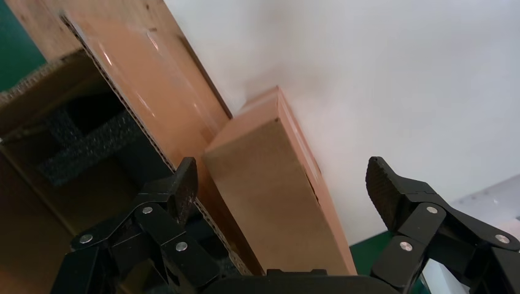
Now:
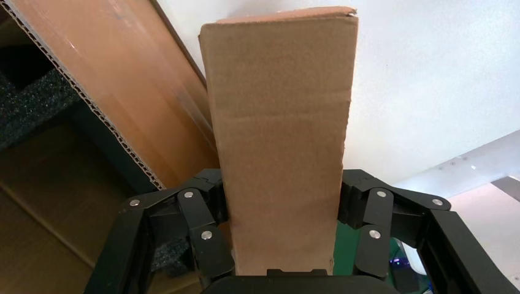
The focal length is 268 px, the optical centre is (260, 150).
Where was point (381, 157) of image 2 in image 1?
hidden
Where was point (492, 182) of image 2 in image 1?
[517, 218]
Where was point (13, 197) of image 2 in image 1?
[65, 226]
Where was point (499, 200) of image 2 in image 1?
out of view
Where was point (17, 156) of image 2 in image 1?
[70, 189]
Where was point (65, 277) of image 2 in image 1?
out of view
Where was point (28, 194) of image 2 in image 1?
[76, 223]
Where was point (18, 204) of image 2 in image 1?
[68, 232]
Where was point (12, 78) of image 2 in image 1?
[79, 124]
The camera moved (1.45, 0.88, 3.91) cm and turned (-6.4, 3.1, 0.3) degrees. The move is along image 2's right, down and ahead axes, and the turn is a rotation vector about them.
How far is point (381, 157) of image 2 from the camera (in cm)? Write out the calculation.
Same point in image 1: hidden, so can't triangulate
Estimated depth: about 39.3 cm
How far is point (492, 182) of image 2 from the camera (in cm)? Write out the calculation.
Same point in image 1: (517, 218)
Lens distortion: small
Corrected for the turn = (517, 218) rotated by (6.4, -3.1, -0.3) degrees = (486, 183)
Shift in x = 486 - 492 = -6 px, too small to triangulate
Estimated depth: about 84.9 cm
